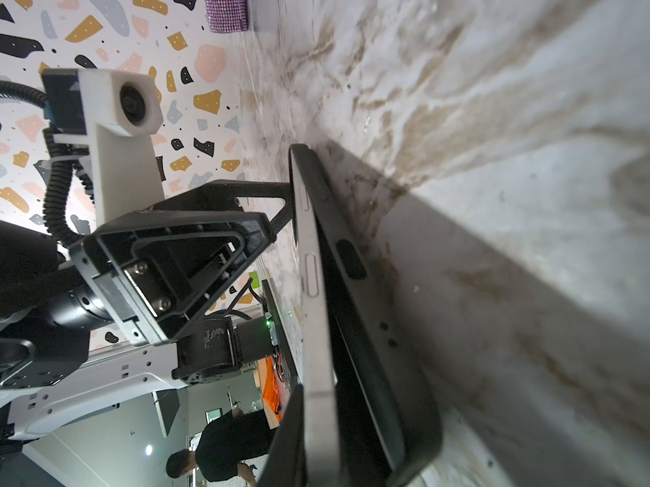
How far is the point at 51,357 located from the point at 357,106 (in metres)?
0.27

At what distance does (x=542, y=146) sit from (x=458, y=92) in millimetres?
23

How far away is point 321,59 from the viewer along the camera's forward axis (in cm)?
12.9

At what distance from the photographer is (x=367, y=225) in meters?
0.12

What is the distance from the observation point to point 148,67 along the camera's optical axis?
481mm

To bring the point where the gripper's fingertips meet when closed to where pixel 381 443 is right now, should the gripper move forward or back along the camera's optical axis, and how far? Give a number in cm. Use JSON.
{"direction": "back", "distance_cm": 2.4}

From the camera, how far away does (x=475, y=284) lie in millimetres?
70

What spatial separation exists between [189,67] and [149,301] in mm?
518

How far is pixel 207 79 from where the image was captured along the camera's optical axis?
51.9 centimetres

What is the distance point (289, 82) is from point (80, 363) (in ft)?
0.86

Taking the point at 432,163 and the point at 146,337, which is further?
the point at 146,337

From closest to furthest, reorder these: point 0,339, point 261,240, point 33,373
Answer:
point 261,240 → point 0,339 → point 33,373

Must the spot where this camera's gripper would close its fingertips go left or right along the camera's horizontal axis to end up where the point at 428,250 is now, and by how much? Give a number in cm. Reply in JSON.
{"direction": "right", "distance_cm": 3.4}

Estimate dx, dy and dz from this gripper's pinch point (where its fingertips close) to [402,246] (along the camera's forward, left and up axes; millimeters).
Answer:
(1, -29, 49)

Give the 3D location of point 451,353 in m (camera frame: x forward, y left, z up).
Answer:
(0.083, -0.038, -0.031)

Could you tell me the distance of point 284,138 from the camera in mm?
219

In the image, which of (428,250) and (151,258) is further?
(151,258)

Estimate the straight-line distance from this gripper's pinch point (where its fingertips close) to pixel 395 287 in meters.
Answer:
0.05

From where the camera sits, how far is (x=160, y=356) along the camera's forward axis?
1.268 feet

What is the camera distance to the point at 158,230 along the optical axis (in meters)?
0.13

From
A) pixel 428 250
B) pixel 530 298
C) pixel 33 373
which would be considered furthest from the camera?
pixel 33 373

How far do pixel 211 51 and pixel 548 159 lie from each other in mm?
605

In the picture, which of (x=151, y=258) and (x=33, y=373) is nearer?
(x=151, y=258)

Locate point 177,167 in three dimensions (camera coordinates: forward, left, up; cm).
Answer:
(57.7, 31.4, 15.2)

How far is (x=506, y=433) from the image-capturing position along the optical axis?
0.228 ft

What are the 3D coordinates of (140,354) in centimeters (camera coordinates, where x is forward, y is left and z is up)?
(38.5, 26.1, -14.8)

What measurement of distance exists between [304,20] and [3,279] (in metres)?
0.21
